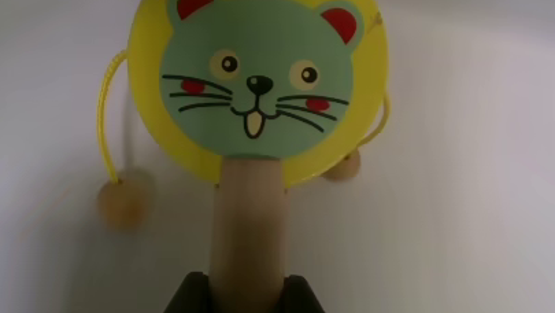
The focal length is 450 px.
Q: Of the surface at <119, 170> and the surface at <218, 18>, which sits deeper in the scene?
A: the surface at <119, 170>
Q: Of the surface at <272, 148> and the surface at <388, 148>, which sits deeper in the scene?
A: the surface at <388, 148>
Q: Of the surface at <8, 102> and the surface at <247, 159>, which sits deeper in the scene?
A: the surface at <8, 102>
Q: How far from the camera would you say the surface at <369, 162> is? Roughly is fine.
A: 15 cm
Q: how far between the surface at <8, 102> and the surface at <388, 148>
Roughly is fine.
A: 12 cm
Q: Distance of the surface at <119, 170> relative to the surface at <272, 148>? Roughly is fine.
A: 6 cm
